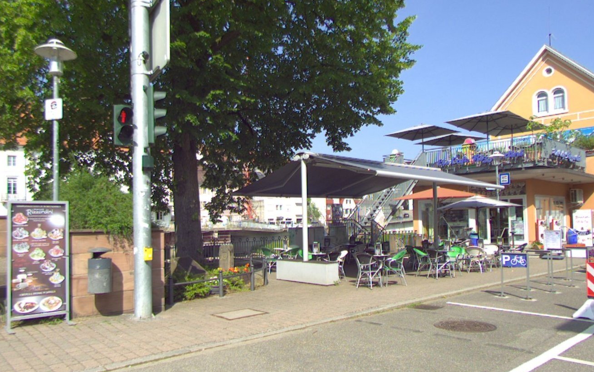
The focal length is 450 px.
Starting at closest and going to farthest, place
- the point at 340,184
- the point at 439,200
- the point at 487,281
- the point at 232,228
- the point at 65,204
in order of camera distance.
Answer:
the point at 65,204 < the point at 487,281 < the point at 340,184 < the point at 439,200 < the point at 232,228

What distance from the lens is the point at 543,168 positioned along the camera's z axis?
19519mm

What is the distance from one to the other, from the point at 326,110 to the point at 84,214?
23.5 ft

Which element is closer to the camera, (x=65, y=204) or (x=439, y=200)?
(x=65, y=204)

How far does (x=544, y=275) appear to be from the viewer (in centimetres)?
1324

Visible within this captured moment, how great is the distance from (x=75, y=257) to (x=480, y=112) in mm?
20921

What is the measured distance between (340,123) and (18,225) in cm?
927

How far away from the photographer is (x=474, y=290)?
10.1 m

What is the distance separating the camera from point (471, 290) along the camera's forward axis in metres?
10.1

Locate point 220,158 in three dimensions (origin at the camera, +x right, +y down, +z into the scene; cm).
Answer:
(-245, -84, 1416)

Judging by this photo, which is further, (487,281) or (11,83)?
(487,281)

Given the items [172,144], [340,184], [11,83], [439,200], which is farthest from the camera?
[439,200]

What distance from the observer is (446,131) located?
85.9 feet

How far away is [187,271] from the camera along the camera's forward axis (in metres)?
9.51

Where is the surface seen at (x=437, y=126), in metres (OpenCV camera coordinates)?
(7.74, -3.11, 25.78)

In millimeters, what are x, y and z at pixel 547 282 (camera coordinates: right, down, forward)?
(6058, 2262, 11336)

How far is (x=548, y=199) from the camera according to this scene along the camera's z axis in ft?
73.6

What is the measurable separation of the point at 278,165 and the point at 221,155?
1.85 meters

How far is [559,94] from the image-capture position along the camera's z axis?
101ft

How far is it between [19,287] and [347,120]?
9172mm

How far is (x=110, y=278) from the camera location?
6.86m

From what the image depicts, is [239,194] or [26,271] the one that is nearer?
[26,271]

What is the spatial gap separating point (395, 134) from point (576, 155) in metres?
8.58
